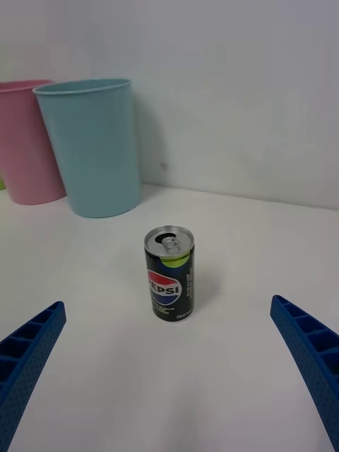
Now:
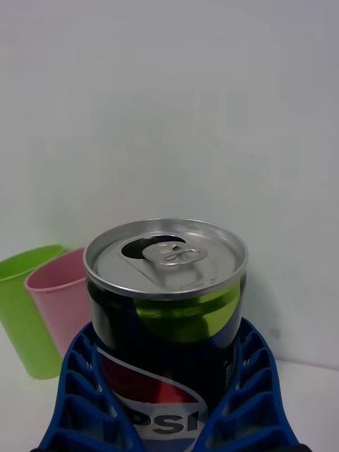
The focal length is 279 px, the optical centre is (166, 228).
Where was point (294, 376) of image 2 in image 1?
[173, 193]
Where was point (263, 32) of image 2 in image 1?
out of view
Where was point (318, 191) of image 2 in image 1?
[201, 46]
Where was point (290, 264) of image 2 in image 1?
[179, 108]
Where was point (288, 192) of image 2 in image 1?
[182, 46]
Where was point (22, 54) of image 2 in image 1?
out of view
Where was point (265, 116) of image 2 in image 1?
out of view
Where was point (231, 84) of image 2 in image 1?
out of view
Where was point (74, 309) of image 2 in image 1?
[11, 119]
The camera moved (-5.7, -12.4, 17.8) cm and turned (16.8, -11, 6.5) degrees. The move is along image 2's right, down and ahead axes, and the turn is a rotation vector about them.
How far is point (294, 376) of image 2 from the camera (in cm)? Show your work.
Same point in image 1: (173, 193)
Lens distortion: too large to triangulate
Depth by eye ~ 40.0 cm
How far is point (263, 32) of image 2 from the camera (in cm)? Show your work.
Same point in image 1: out of view, so can't triangulate
Depth by eye ~ 30.7 cm
